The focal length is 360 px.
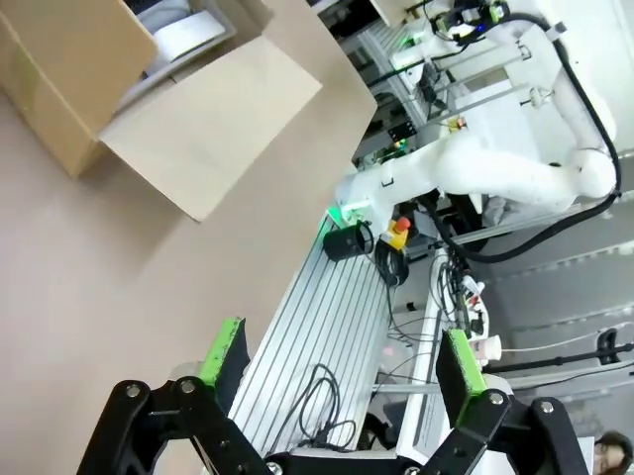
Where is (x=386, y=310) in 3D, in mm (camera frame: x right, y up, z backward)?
(203, -198, -1032)

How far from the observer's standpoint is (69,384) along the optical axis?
0.955 ft

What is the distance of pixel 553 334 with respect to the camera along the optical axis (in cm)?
231.9

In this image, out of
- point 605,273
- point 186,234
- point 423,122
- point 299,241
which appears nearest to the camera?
point 186,234

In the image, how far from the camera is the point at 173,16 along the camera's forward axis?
0.409 metres

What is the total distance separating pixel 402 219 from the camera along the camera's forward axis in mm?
1032

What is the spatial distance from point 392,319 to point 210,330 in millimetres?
709

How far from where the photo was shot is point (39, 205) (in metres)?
0.307

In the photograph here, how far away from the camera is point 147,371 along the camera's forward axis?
36.4cm

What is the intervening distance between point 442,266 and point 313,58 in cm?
75.9

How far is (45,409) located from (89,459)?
1.047 feet

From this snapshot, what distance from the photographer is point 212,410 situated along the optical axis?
8.5 centimetres

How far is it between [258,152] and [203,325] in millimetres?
227

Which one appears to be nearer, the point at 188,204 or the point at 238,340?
the point at 238,340

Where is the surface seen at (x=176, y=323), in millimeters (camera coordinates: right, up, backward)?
(-173, -98, -411)

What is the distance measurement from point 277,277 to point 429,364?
60.8 centimetres

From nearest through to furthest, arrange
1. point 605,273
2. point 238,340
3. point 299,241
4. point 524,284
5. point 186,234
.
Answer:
point 238,340, point 186,234, point 299,241, point 605,273, point 524,284

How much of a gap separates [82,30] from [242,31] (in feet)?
1.148

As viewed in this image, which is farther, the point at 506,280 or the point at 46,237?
the point at 506,280

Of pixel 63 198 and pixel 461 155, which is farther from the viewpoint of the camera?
pixel 461 155

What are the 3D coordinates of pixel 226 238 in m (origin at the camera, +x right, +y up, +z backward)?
(-0.130, 0.006, -0.500)

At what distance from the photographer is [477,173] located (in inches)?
27.40

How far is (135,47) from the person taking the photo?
204 mm
